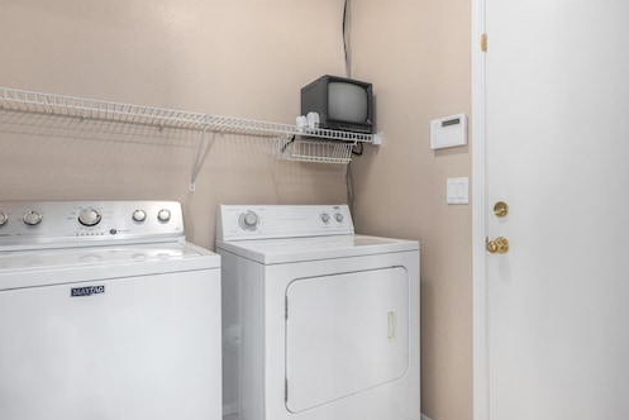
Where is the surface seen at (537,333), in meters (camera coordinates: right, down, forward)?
(0.81, 0.45, 1.28)

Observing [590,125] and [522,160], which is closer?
[590,125]

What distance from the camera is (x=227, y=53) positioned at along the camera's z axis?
1975mm

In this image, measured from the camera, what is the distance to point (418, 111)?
1.80m

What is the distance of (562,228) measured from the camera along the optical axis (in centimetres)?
119

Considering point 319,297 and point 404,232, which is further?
point 404,232

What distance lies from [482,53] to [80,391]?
1.77 m

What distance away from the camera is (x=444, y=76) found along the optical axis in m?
1.63

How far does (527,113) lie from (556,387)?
0.98 meters

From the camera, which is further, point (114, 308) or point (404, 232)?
point (404, 232)

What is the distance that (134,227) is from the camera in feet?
5.36

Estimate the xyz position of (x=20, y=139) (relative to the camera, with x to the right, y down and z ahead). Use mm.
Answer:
(-1192, -290, 1613)

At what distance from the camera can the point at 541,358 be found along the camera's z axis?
1266 mm

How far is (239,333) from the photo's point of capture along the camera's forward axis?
1.54 metres

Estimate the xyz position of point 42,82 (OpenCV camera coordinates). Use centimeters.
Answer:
(-112, -53, 163)

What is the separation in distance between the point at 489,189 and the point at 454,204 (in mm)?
183

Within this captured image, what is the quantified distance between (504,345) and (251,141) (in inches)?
61.9

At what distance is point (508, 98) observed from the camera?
1.34 metres

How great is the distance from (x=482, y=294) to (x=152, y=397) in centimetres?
123

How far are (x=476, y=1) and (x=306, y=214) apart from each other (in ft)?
4.20

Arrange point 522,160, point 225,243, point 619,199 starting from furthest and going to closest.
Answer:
point 225,243 → point 522,160 → point 619,199

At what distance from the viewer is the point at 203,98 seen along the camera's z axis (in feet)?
6.28

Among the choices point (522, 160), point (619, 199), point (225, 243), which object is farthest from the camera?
point (225, 243)
